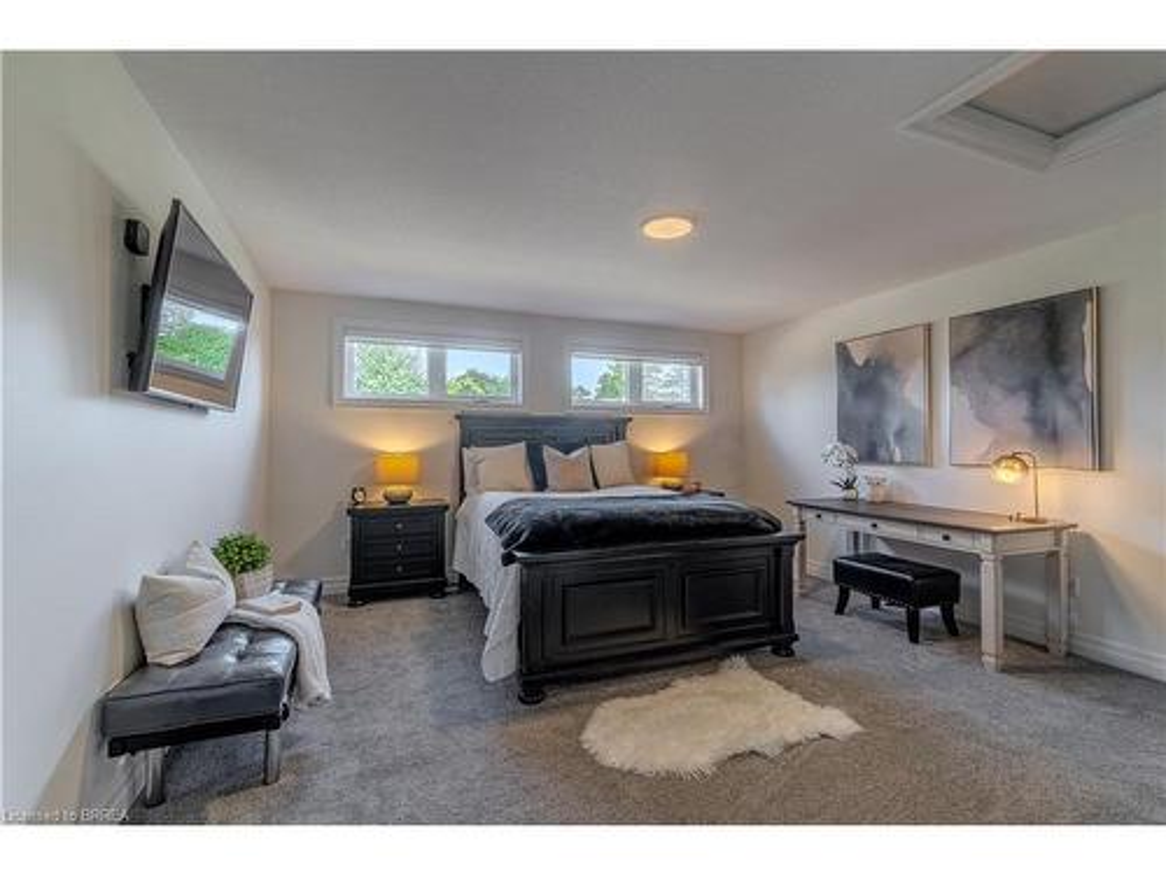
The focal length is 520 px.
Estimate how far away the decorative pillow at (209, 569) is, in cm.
218.9
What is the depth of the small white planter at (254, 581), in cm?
254.1
